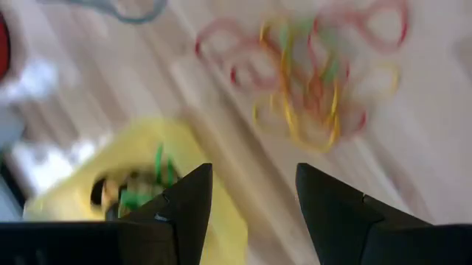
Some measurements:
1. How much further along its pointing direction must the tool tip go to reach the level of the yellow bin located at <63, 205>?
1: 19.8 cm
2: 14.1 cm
1
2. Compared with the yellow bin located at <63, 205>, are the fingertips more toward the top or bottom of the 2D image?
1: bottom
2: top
2
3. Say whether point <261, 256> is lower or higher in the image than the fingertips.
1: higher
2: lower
2
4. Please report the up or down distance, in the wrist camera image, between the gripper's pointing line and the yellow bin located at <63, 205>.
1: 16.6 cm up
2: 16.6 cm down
2
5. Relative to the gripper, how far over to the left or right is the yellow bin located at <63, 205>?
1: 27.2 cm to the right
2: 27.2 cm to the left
2
